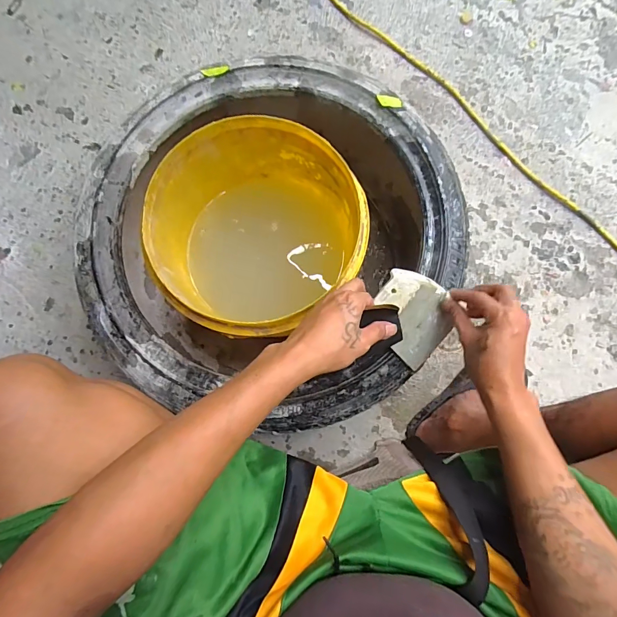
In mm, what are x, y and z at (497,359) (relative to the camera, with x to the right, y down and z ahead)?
(203, 55, 400)

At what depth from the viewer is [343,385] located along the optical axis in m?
0.503

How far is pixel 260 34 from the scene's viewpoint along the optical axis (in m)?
0.878

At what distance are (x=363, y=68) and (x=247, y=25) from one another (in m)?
0.299

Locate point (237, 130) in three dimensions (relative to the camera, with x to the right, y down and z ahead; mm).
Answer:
(-95, -239, 498)

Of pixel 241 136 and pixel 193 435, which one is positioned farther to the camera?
pixel 241 136

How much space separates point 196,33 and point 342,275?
2.621ft

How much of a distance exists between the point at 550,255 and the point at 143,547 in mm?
855

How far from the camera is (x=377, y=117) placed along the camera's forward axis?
581 millimetres

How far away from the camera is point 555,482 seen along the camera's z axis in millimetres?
337

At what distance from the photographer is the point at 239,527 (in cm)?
36.6

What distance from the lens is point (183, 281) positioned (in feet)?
1.917

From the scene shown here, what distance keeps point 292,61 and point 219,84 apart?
0.122 metres

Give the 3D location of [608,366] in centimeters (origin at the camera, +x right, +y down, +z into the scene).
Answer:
(59.7, 11.5, 74.0)

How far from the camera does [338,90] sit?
588mm

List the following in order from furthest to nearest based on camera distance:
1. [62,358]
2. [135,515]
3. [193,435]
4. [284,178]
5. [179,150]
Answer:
1. [62,358]
2. [284,178]
3. [179,150]
4. [193,435]
5. [135,515]

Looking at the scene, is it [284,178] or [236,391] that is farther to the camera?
[284,178]

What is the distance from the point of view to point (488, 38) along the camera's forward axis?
2.867 feet

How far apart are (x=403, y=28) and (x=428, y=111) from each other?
22.7cm

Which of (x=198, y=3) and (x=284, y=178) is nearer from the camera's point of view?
(x=284, y=178)

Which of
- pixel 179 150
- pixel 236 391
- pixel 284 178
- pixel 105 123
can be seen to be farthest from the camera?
pixel 105 123

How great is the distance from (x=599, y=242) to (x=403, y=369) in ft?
1.971

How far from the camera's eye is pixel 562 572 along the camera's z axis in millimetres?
298
